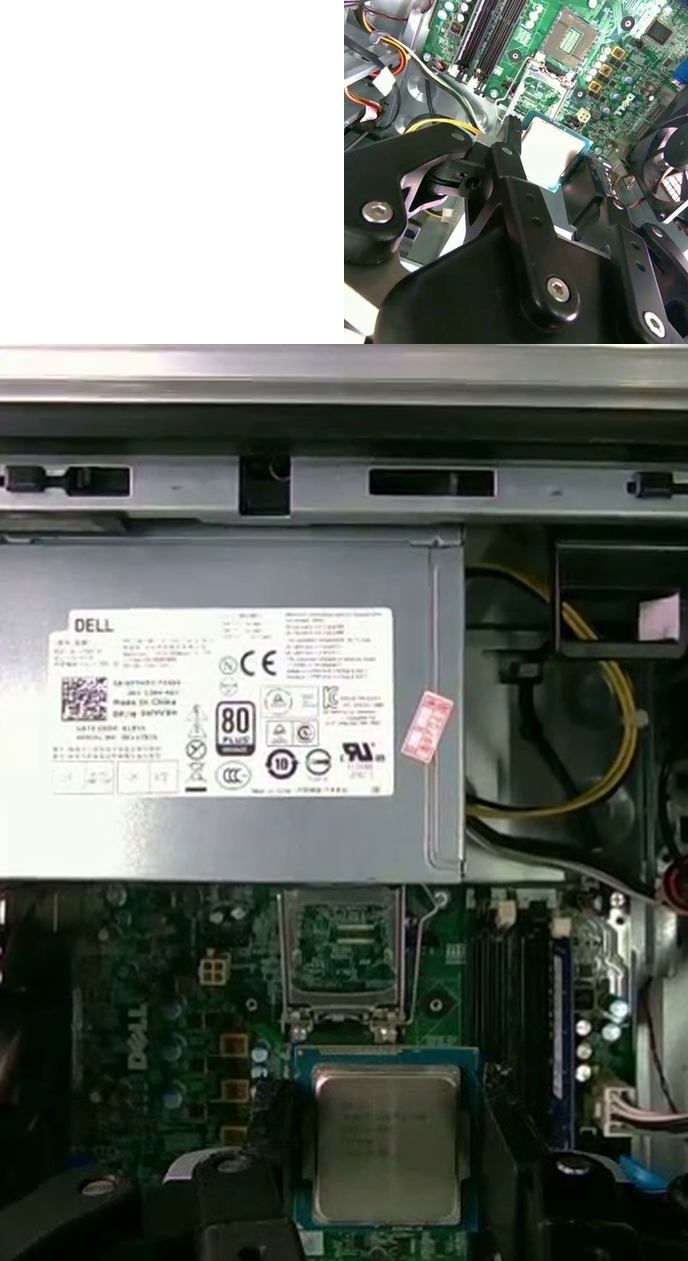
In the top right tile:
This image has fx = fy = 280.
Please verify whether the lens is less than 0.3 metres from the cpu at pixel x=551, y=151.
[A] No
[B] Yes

[B] Yes

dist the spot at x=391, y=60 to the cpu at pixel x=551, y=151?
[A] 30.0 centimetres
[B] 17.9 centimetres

[B] 17.9 centimetres

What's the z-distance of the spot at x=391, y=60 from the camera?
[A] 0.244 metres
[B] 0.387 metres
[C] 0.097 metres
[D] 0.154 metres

[A] 0.244 metres

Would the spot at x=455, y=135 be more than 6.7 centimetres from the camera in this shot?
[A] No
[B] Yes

[B] Yes

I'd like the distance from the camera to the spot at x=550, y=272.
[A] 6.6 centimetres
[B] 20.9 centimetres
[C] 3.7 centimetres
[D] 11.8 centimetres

[A] 6.6 centimetres

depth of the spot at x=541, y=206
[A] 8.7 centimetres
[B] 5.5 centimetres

[A] 8.7 centimetres

